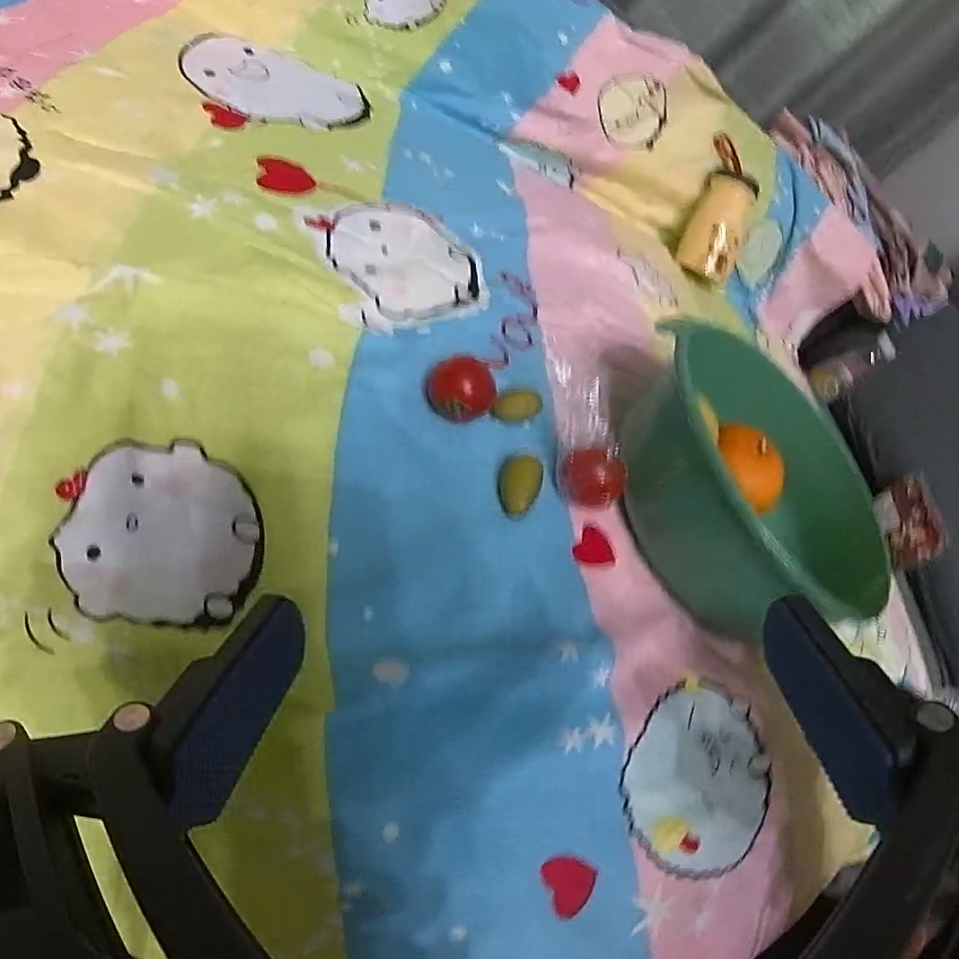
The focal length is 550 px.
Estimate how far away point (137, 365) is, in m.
0.162
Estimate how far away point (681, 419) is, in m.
0.250
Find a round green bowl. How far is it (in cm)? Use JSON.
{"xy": [725, 558], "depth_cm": 23.1}
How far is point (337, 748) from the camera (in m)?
0.139
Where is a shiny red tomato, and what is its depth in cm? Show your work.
Pixel: (461, 388)
Opposite edges: (430, 403), (491, 373)
Apparent size = sqrt((491 - 430)^2 + (403 - 373)^2) = 68 px
Actual size ≈ 3.1 cm
Depth = focal length * actual size / apparent size = 550 * 3.1 / 68 = 25.1 cm
